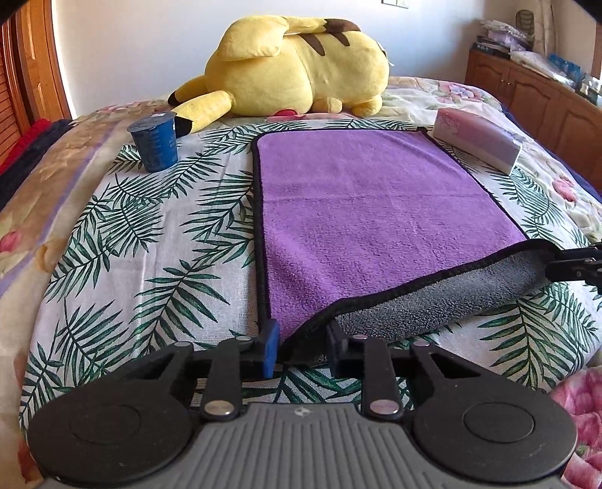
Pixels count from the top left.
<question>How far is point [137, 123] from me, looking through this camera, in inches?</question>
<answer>About 11.2 inches.</answer>
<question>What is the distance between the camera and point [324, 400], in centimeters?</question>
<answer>Point [324, 400] sits about 14.3 centimeters away.</answer>
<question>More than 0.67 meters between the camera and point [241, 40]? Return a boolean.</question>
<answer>False</answer>
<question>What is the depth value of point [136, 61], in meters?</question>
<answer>I'd say 1.012 meters.</answer>
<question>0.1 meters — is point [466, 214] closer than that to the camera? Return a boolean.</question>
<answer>False</answer>
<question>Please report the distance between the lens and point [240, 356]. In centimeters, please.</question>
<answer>Around 9.0 centimeters.</answer>
